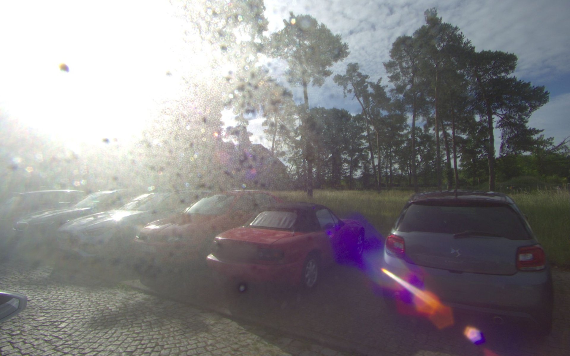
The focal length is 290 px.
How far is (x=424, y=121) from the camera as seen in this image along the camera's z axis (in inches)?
1576

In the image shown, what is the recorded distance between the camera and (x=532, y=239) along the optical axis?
9.54ft

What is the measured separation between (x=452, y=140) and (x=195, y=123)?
148ft

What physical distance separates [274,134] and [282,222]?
5193 centimetres

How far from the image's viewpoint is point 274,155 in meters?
59.2

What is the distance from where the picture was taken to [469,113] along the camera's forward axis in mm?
37911

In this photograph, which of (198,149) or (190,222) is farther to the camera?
(198,149)

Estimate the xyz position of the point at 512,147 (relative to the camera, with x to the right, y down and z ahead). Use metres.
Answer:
(30.33, -4.59, 38.90)

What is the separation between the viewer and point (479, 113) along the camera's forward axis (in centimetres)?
3708

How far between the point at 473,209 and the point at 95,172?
67.0 metres

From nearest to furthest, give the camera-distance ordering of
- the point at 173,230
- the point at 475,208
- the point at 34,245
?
the point at 475,208 < the point at 173,230 < the point at 34,245

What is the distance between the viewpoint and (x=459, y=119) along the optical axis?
44.0m

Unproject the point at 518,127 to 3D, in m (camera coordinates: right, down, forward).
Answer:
(29.94, -6.97, 37.49)

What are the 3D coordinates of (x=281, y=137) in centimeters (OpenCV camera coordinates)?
(-82, -961, 6292)

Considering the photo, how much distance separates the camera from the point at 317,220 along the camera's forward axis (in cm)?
475

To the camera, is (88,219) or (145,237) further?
(88,219)

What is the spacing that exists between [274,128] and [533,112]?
39427 millimetres

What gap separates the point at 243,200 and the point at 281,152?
2146 inches

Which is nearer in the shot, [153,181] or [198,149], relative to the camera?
[198,149]

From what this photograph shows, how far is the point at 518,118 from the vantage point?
39.2 m

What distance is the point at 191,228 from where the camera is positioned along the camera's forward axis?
216 inches

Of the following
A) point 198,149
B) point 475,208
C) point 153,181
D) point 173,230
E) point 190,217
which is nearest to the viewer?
point 475,208

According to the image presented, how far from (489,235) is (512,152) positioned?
1816 inches
